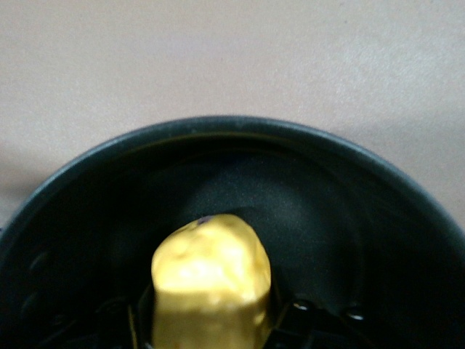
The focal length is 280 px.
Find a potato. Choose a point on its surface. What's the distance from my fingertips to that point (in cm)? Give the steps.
Where the fingertips would meet: pixel (215, 278), depth ≈ 16.4 cm
Potato: pixel (211, 280), depth ≈ 11.9 cm
Ahead = object depth - fingertip depth = 11.9 - 16.4 = -4.5 cm
Right of the fingertips ≈ 0.1 cm
Down from the fingertips ≈ -1.5 cm
Distance = √(ahead² + right² + down²) = √((-4.5)² + 0.1² + (-1.5)²) = 4.7 cm
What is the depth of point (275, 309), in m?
0.129
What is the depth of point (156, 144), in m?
0.079
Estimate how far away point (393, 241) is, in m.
0.123
